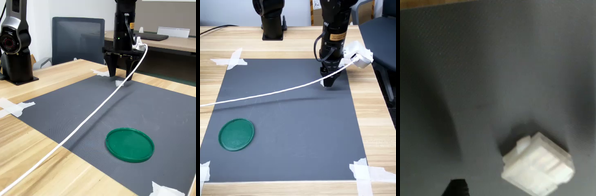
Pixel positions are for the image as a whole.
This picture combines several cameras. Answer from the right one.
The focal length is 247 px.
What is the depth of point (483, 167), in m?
0.124
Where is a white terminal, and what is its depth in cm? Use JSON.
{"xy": [536, 167], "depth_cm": 11.1}
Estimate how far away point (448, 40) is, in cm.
9.1
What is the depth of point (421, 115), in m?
0.106
